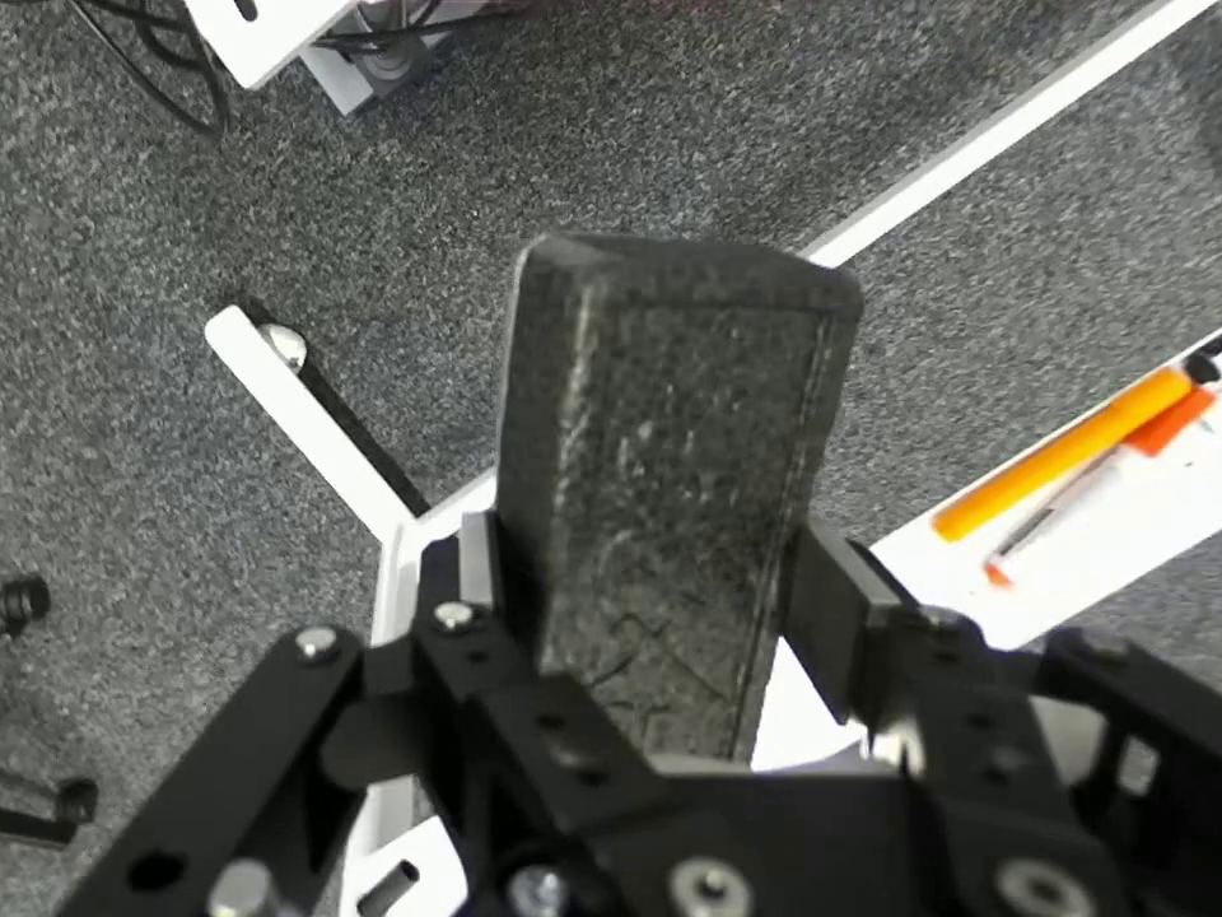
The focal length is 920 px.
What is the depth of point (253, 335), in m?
1.158
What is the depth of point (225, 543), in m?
1.309
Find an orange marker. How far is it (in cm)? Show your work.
Pixel: (1160, 390)
Edge pixels: (939, 534), (1185, 375)
Span in pixels = sqrt((1185 - 939)^2 + (534 - 375)^2) = 293 px
True span ≈ 15.1 cm
Distance from the camera = focal length * true span / span in pixels = 920 * 15.1 / 293 = 47.4 cm
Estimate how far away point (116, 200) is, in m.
1.153
